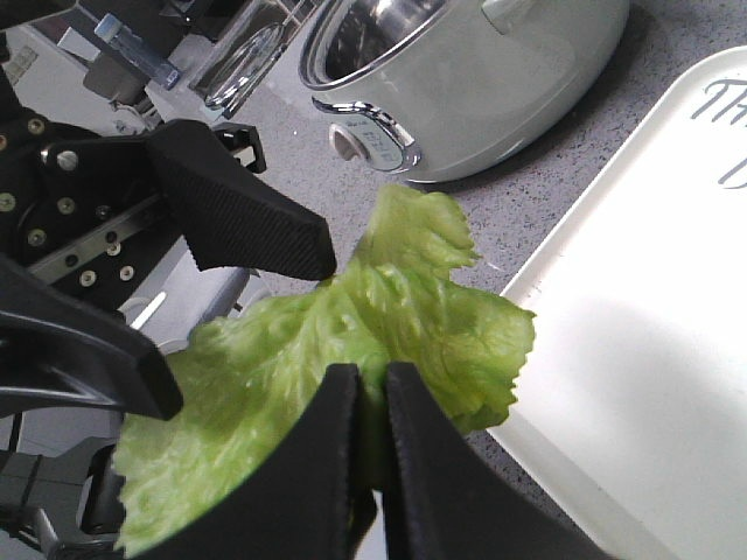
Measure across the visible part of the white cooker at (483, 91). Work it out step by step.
Real size ≈ 18.2 cm
Edges: (313, 91), (584, 91)
Apparent size = 584 − 313 = 271 px
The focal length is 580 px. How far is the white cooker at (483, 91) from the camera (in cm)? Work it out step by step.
Depth = focal length × real size ÷ apparent size = 580 × 18.2 ÷ 271 = 39.0 cm
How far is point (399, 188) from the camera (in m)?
0.191
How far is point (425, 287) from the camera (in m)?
0.162
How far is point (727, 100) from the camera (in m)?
0.345
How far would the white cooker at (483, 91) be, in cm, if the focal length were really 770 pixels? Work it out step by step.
Depth = focal length × real size ÷ apparent size = 770 × 18.2 ÷ 271 = 51.7 cm
